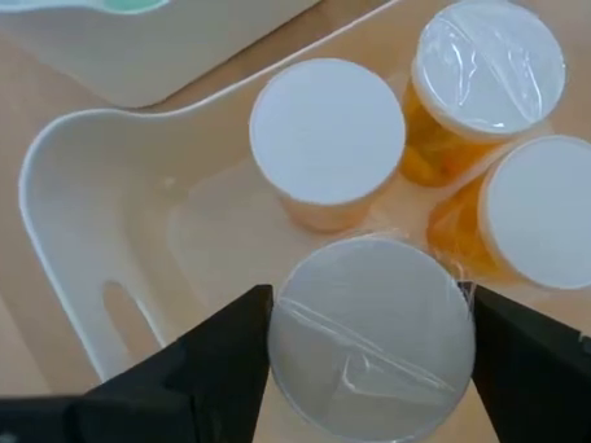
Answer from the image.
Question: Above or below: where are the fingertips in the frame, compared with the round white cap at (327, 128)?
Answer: Below.

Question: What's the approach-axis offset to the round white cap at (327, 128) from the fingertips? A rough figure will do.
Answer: Approx. 3 cm.

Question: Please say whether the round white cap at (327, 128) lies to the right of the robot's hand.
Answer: no

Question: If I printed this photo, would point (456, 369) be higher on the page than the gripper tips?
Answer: No.

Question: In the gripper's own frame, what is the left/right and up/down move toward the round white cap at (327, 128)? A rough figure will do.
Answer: Left 1 cm; up 4 cm.

